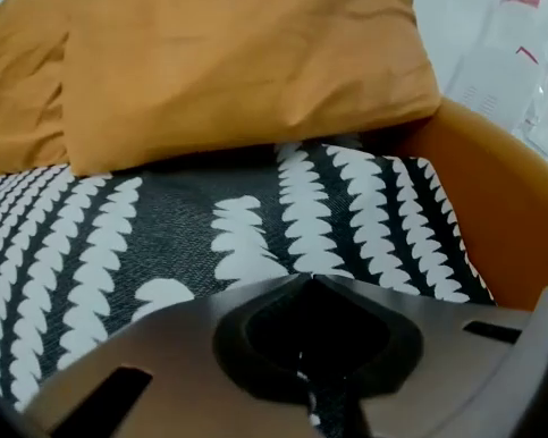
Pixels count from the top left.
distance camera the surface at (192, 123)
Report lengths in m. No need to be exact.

0.12 m

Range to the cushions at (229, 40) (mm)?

81 mm

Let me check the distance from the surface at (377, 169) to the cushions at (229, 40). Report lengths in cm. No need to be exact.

18 cm

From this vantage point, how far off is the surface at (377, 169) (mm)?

152 mm

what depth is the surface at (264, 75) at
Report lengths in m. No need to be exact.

0.10 m

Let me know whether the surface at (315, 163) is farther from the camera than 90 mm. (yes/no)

yes

